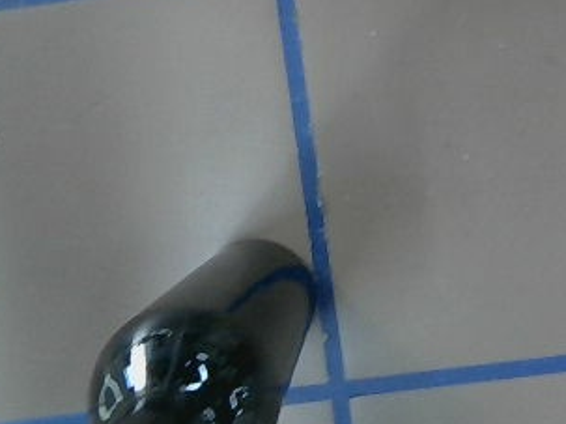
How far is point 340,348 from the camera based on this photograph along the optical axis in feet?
1.60

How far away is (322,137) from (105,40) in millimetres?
129

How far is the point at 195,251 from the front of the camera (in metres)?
0.49

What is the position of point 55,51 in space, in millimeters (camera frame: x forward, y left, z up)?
(486, 123, 88)

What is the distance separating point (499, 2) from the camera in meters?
0.44

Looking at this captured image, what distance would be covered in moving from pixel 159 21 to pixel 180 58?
2.3 centimetres

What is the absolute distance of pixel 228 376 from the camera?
0.33 meters

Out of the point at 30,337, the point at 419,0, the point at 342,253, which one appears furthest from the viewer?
the point at 30,337

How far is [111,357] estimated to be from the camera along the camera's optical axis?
0.34m

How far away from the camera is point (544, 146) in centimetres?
45.0

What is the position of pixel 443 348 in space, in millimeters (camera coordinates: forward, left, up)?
(478, -89, -75)

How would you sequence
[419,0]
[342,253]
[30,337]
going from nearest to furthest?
[419,0] < [342,253] < [30,337]

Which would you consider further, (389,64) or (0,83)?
(0,83)

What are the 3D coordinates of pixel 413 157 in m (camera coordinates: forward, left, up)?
(0.463, -0.070, 0.029)

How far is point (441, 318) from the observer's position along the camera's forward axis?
1.560 ft

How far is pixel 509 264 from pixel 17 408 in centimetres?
28.8

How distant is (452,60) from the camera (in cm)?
45.1

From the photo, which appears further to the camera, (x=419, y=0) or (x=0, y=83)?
(x=0, y=83)

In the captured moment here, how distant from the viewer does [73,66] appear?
19.12 inches

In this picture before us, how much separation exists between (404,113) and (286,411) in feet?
0.59

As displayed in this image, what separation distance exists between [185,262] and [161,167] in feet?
0.18

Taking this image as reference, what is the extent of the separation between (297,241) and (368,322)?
2.33 inches

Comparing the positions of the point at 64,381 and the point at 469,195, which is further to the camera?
the point at 64,381
